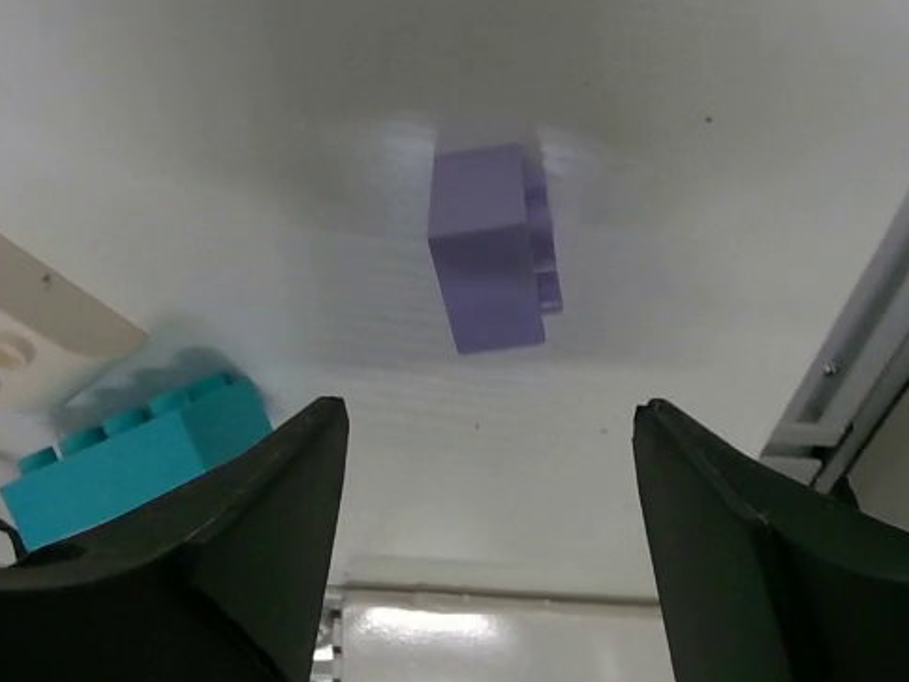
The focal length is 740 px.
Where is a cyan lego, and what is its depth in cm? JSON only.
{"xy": [132, 449], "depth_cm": 18.0}
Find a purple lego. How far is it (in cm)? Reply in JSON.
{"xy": [489, 247], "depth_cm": 13.8}
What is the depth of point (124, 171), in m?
0.162
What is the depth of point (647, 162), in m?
0.163
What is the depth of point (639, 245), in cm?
17.7
